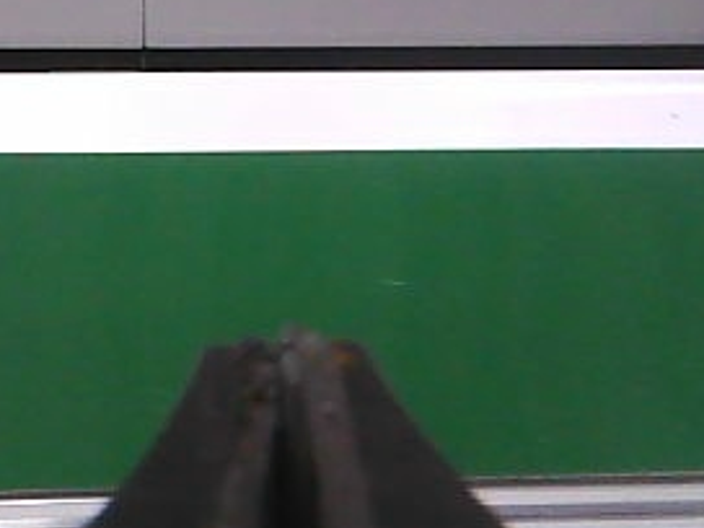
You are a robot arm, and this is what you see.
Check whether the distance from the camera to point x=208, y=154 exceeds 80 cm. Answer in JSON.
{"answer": false}

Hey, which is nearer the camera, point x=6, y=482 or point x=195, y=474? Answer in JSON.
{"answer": "point x=195, y=474"}

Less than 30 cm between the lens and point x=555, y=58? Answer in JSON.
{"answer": false}

